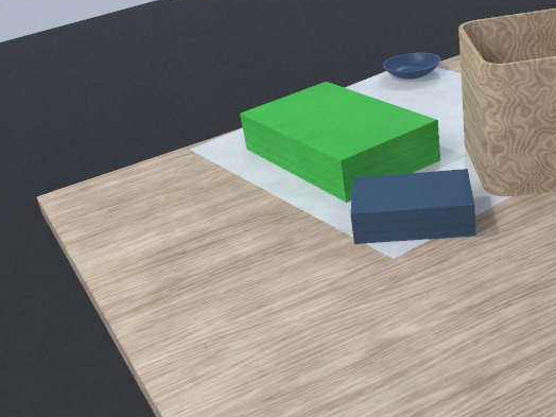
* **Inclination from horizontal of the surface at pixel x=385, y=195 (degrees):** 0
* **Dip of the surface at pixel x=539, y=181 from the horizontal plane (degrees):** 90
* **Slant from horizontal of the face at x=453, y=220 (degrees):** 90
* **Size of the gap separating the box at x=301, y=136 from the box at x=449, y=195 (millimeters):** 18
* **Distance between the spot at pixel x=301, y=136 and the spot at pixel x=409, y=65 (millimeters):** 402
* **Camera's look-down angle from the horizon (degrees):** 28
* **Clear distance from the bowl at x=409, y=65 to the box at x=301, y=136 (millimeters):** 147
